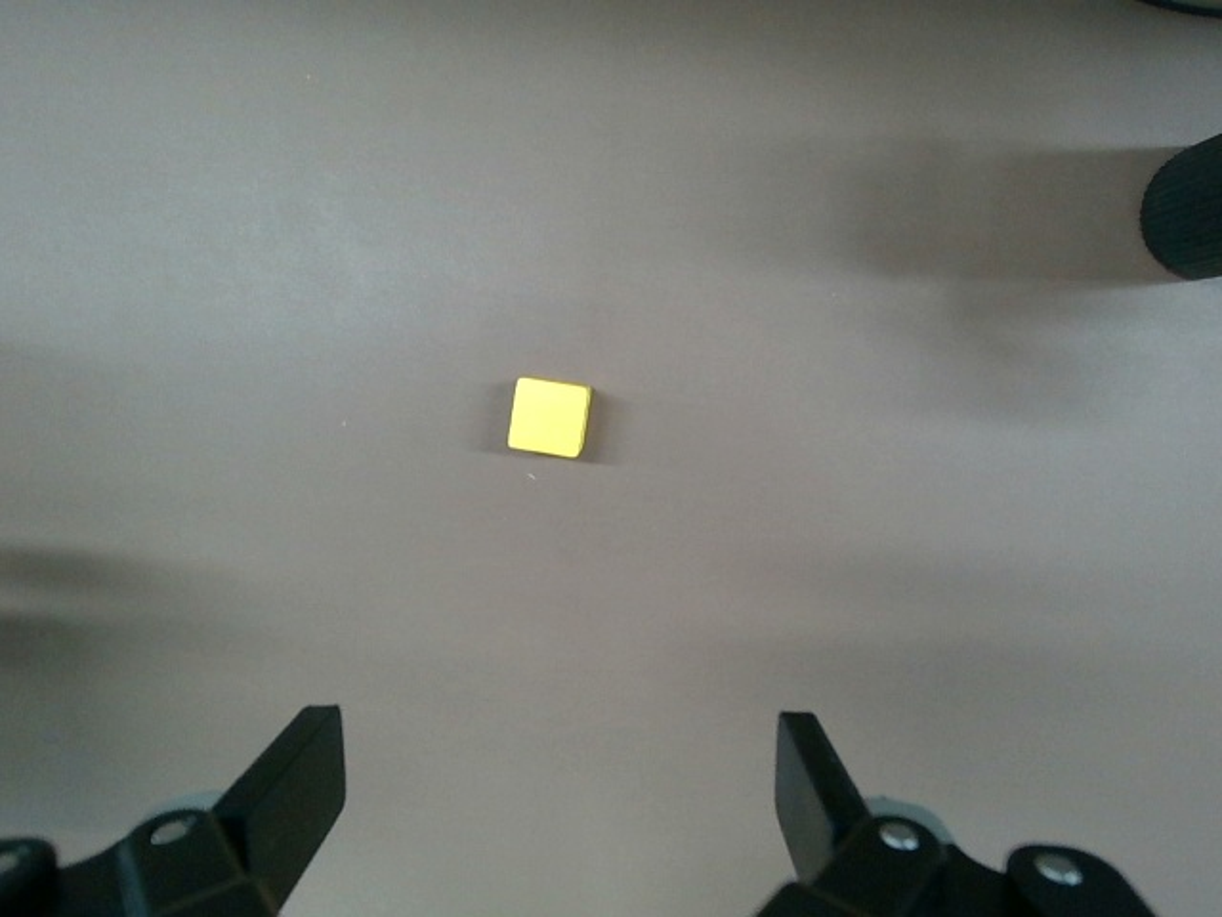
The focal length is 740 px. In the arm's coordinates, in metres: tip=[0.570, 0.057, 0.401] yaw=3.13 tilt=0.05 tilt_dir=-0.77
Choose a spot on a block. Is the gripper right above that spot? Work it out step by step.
Block: at (550, 419)
Going straight down, the gripper lands at: (614, 494)
Offset right in the image ~ -0.043 m
Offset up in the image ~ 0.060 m
Image right, in the arm's axes = (cos(yaw), sin(yaw)) = (cos(3.13), sin(3.13)) = (-1.000, 0.012)
Image up, in the arm's axes = (-sin(yaw), cos(yaw)) = (-0.012, -1.000)
Move = offset right * image right + offset up * image up = -0.043 * (-1.000, 0.012) + 0.060 * (-0.012, -1.000) = (0.042, -0.061) m
Target = tip + move = (0.570, 0.057) + (0.042, -0.061) = (0.612, -0.004) m
Length of the move = sqrt(0.042**2 + (-0.061)**2) = 0.074 m
Lined up (within 0.02 m)? 0.074 >= 0.02, so no
